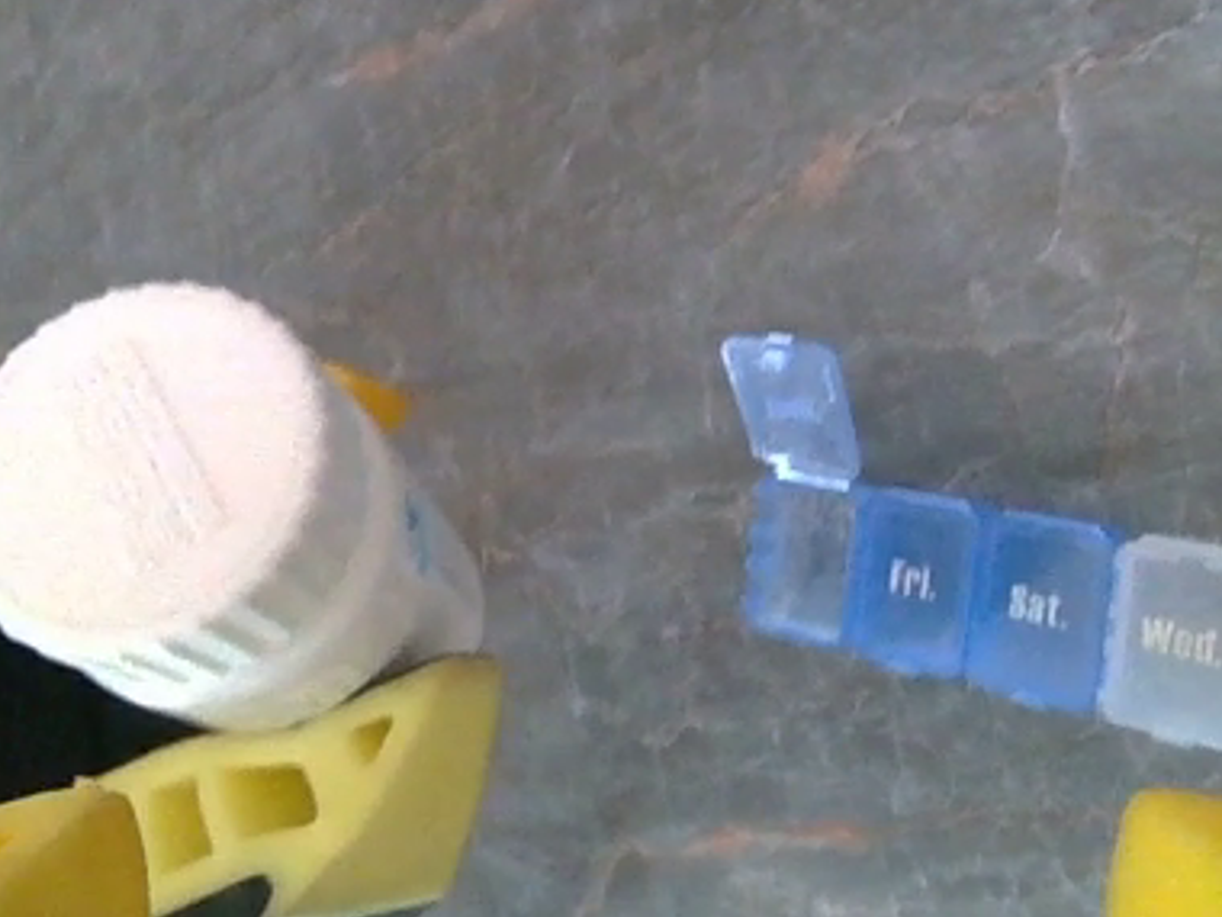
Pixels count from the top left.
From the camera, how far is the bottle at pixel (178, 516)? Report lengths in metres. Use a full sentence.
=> From the viewpoint of this photo, the bottle at pixel (178, 516) is 0.12 m away.
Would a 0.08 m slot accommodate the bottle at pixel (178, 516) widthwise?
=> Yes
